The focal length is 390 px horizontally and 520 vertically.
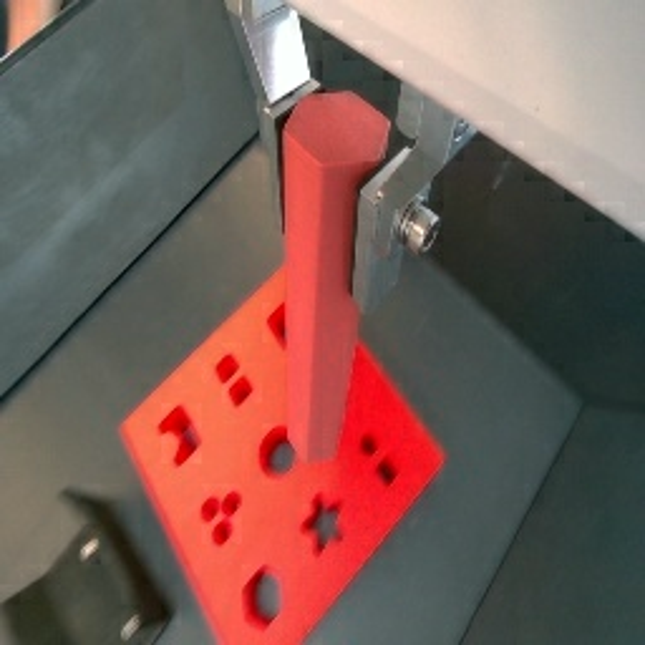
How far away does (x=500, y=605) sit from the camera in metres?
0.357

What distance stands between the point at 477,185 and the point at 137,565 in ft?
1.464

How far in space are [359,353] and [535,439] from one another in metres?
0.204

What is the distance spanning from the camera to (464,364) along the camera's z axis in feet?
1.473

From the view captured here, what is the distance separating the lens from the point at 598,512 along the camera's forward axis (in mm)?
351

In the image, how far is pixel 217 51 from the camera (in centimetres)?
53.7

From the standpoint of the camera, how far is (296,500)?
36.6cm

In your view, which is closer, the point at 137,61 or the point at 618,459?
the point at 618,459

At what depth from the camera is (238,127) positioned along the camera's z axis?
22.03 inches

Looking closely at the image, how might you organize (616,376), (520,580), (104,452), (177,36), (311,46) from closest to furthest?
(520,580) < (616,376) < (104,452) < (311,46) < (177,36)

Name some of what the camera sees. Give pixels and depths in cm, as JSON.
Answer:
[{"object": "board", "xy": [381, 467], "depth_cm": 38.2}]

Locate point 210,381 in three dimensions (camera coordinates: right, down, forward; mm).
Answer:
(-109, 46, 408)

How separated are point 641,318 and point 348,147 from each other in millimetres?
360

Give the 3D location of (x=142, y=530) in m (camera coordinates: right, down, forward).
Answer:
(-0.183, 0.165, 0.413)

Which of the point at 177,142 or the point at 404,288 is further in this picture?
the point at 177,142

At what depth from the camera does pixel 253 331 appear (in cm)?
42.3

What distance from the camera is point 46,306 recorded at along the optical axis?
1.554ft

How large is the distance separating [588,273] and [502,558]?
0.725 feet
